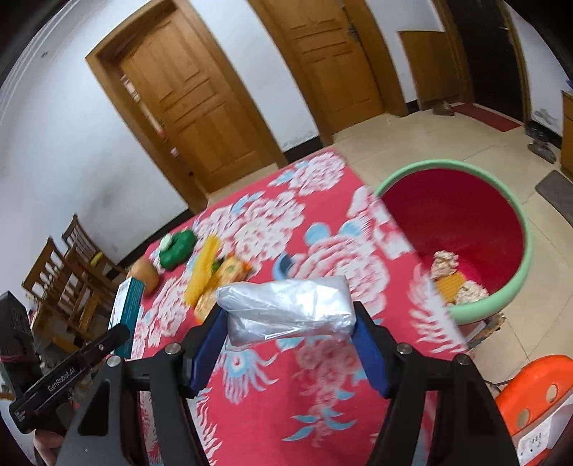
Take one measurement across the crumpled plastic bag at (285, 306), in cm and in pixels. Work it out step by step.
Physical span ≈ 3.0 cm
Edges: (283, 279), (288, 337)
Apparent span = √((288 − 283)² + (337 − 279)²) = 58 px
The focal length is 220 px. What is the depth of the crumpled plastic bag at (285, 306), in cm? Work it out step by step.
Distance from the camera = focal length × physical span / apparent span = 220 × 3.0 / 58 = 11.4 cm
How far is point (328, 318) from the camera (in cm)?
9.9
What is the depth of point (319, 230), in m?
0.27
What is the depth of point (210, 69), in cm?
130.1
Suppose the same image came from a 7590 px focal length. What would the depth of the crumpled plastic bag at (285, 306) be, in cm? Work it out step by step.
Distance from the camera = focal length × physical span / apparent span = 7590 × 3.0 / 58 = 392.6 cm
